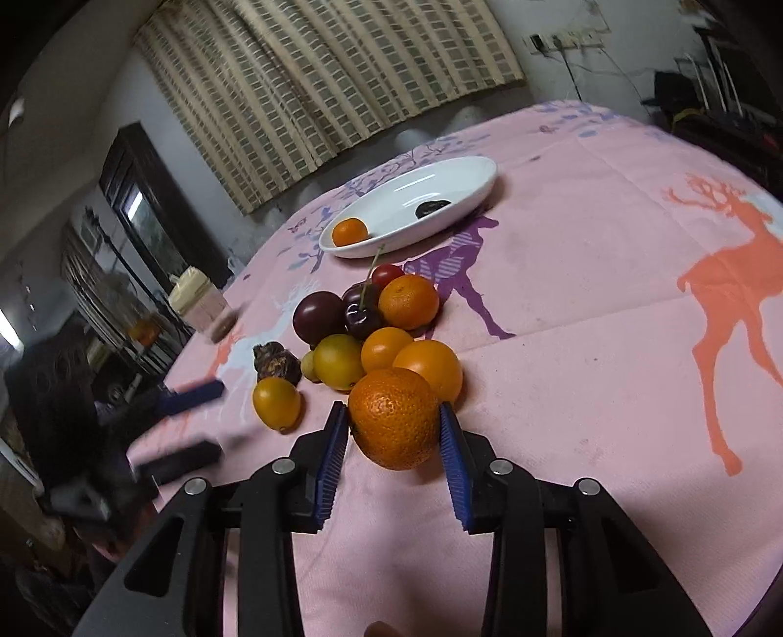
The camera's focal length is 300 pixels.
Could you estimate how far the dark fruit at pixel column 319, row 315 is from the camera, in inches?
I'd estimate 8.2 inches.
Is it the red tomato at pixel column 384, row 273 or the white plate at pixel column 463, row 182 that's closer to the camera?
Going with the red tomato.
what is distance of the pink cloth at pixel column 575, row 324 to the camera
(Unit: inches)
I'd say 5.7 inches.
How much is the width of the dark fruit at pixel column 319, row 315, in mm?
My estimate is 42 millimeters.
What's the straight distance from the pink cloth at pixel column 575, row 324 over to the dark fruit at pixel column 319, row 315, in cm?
They're about 16.6 centimeters apart.
